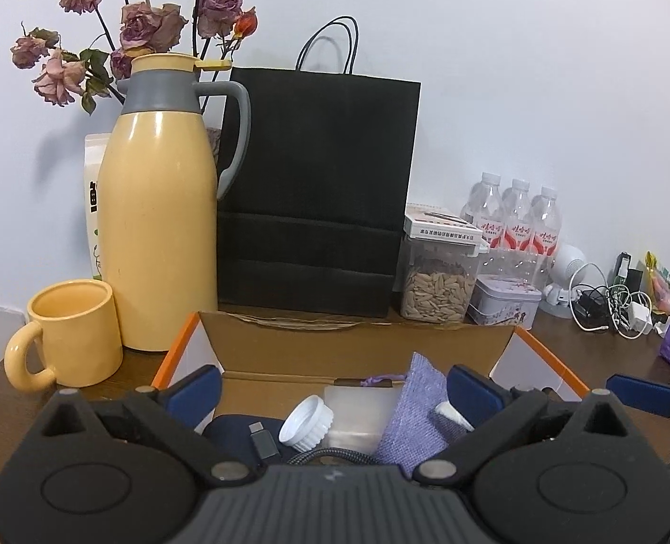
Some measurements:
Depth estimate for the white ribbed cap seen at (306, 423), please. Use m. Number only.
0.205
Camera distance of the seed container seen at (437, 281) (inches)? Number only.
18.7
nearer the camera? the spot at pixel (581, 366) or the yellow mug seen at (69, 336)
yellow mug seen at (69, 336)
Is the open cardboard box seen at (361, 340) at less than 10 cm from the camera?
no
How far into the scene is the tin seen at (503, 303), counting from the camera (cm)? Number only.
48.4
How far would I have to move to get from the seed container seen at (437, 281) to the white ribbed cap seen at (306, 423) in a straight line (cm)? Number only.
32.4
